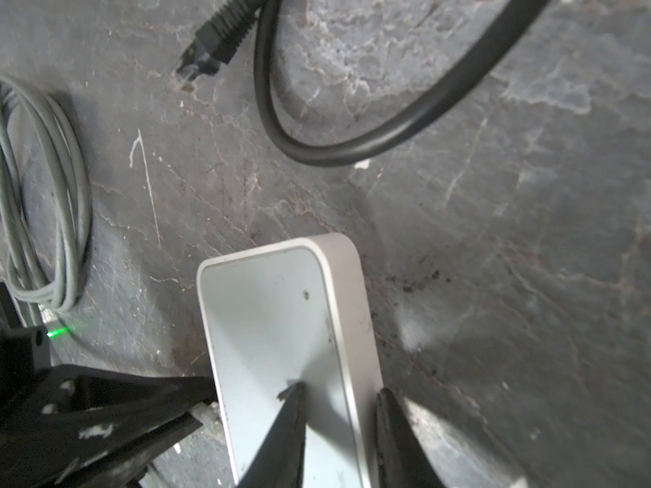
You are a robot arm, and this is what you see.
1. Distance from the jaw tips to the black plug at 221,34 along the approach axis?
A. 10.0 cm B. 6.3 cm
B. 6.3 cm
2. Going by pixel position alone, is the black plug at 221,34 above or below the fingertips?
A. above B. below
A. above
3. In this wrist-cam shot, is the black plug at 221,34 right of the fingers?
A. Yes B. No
B. No
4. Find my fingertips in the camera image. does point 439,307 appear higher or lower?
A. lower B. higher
B. higher
